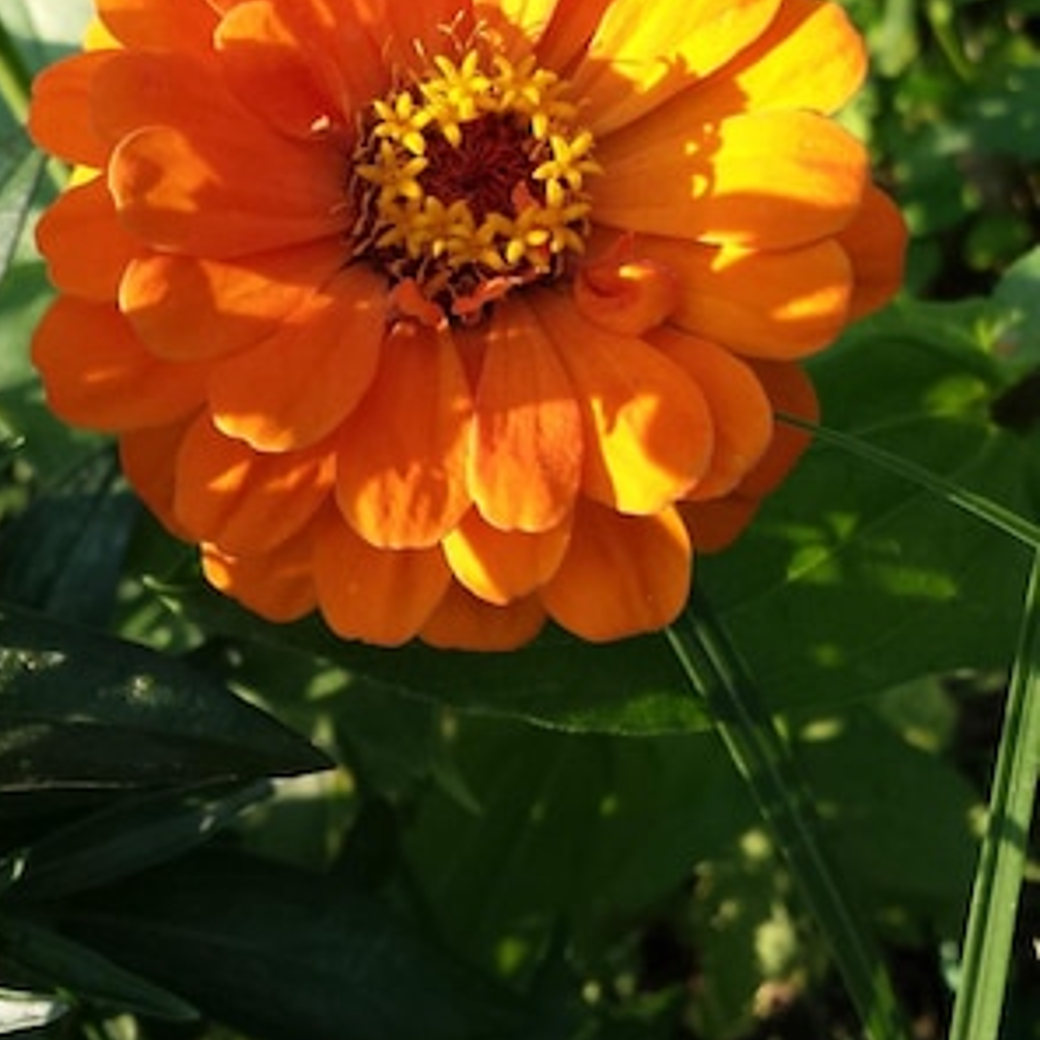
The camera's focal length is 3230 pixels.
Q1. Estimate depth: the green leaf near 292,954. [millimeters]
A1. 330 millimeters from the camera.

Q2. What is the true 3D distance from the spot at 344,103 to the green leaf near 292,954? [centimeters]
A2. I get 8.8 centimeters.

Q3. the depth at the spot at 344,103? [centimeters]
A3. Maybe 31.6 centimeters.

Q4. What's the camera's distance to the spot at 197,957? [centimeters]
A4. Looks like 32.8 centimeters.

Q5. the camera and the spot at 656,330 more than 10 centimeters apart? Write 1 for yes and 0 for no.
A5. 1

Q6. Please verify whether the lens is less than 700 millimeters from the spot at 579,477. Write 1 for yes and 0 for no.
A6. 1

